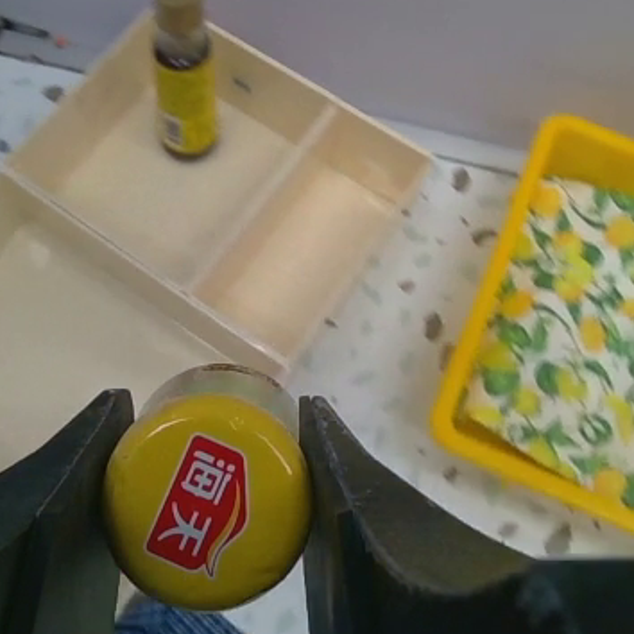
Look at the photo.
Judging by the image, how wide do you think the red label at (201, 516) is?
12 mm
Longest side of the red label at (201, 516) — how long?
19 mm
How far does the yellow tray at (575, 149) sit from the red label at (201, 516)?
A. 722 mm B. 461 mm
B
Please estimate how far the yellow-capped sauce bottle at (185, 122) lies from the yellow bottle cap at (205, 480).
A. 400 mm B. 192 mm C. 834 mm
A
